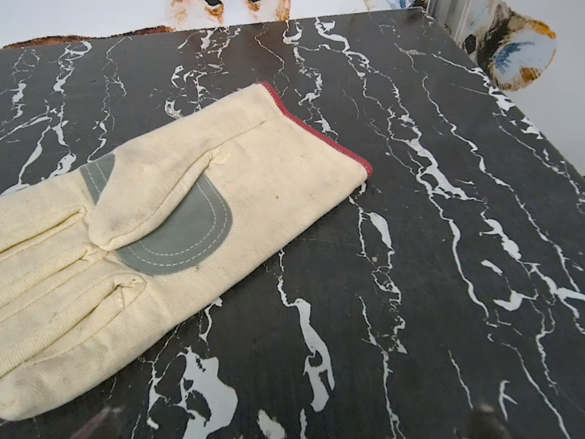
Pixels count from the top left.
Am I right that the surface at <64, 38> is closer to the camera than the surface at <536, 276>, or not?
no
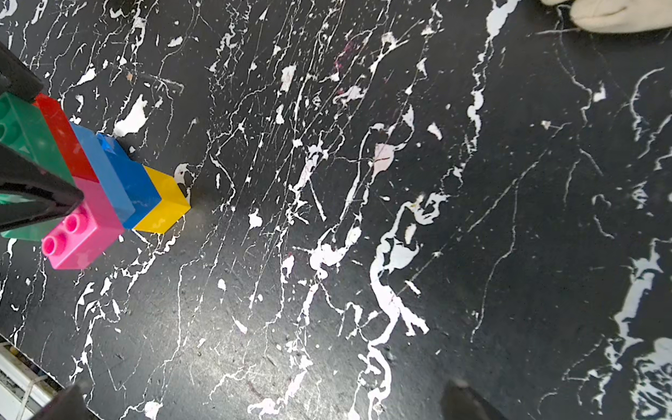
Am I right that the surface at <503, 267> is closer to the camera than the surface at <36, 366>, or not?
yes
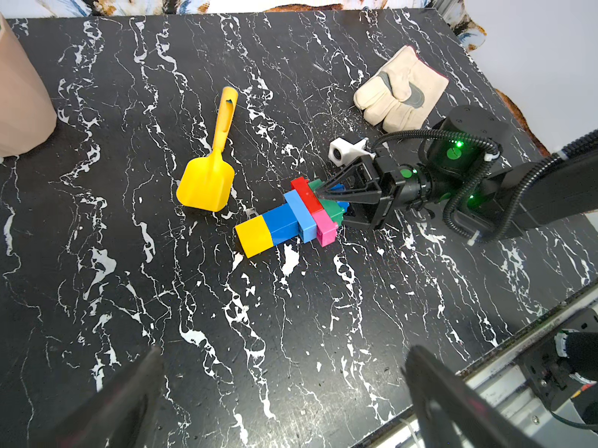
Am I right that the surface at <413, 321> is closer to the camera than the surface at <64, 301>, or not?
no
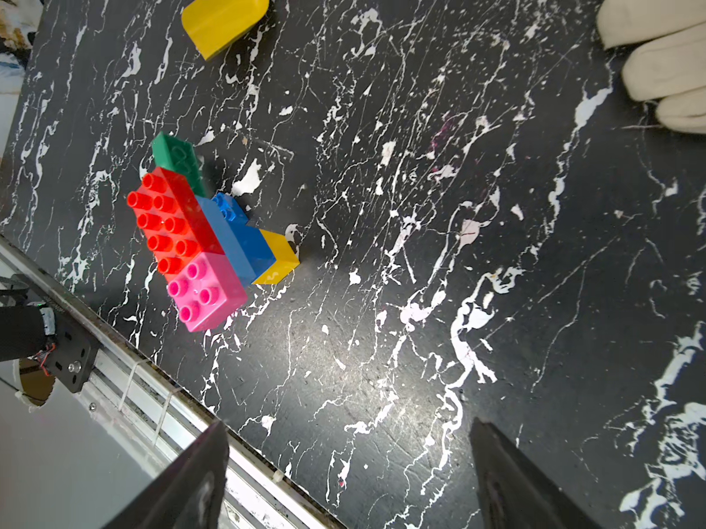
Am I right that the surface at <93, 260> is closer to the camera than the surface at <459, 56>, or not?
no
